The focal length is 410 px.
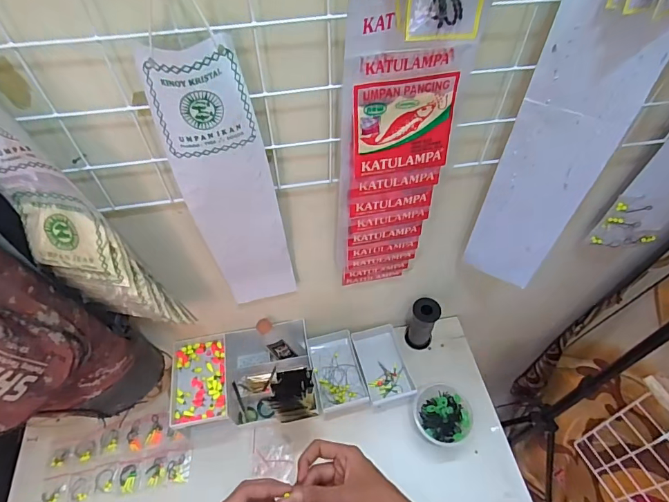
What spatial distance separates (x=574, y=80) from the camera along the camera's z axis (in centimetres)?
38.0

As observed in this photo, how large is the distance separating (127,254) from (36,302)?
10.3cm

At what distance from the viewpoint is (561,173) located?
453 mm

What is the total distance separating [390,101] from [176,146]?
0.200 metres

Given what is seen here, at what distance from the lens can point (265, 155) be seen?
40.9cm

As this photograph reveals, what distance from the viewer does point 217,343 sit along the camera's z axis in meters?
0.715

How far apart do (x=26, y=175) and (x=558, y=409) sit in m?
1.030

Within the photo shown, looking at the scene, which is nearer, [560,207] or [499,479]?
[560,207]

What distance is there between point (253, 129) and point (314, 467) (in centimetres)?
38.2

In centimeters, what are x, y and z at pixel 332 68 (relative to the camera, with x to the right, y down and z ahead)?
(-0.2, -16.2, 36.6)

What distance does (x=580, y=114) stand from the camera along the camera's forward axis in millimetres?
399

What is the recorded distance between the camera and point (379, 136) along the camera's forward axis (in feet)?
1.313

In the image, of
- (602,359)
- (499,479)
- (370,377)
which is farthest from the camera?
(602,359)

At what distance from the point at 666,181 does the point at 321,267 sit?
18.84 inches

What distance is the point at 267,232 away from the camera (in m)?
0.501

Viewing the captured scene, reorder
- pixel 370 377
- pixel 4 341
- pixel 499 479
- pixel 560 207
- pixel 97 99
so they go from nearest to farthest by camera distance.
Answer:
1. pixel 97 99
2. pixel 4 341
3. pixel 560 207
4. pixel 499 479
5. pixel 370 377

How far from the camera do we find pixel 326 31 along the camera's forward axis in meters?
0.340

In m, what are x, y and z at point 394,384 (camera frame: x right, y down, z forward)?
(0.111, 0.245, 0.752)

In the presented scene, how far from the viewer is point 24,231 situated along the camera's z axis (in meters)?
0.422

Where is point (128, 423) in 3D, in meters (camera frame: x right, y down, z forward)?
(-0.359, 0.300, 0.715)

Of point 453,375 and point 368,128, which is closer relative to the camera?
point 368,128

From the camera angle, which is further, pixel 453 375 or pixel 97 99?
pixel 453 375

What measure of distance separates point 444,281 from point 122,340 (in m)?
0.494
